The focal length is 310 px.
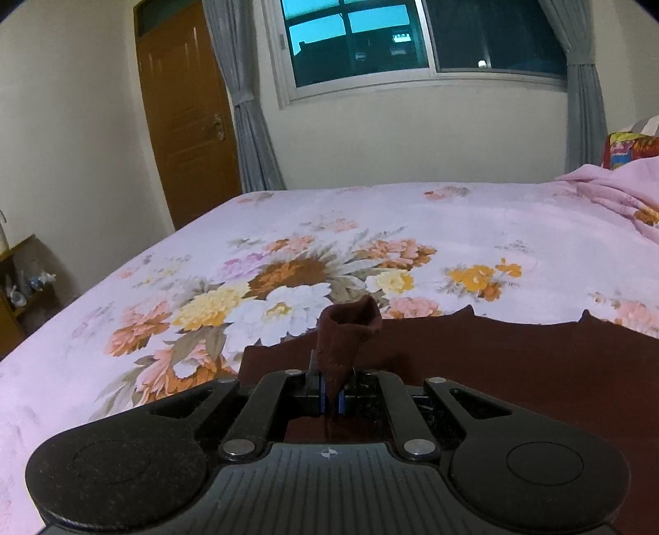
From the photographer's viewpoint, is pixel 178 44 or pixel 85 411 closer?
pixel 85 411

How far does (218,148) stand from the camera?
1815 millimetres

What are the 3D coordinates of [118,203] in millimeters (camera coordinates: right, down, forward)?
(-1589, -619, 1860)

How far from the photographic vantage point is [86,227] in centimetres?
163.1

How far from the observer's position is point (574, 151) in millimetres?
1065

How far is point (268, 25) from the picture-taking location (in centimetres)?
134.2

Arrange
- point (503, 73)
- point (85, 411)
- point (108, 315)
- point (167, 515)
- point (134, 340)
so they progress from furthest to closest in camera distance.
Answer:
1. point (503, 73)
2. point (108, 315)
3. point (134, 340)
4. point (85, 411)
5. point (167, 515)

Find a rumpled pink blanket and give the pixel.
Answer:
(618, 194)

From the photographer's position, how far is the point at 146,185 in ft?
6.817

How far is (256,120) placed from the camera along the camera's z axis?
1.547 metres

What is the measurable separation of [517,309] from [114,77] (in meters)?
2.834

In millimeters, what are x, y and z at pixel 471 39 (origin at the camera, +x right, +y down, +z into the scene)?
(750, -1294, 1097)

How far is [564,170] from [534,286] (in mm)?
1468

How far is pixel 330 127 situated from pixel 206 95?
0.911 meters

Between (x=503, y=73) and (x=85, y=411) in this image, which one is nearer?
(x=85, y=411)

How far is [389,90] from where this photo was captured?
1.367 m

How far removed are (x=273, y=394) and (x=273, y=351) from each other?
22.2 cm

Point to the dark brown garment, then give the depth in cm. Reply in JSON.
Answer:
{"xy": [515, 371], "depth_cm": 21.1}

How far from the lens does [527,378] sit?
201mm
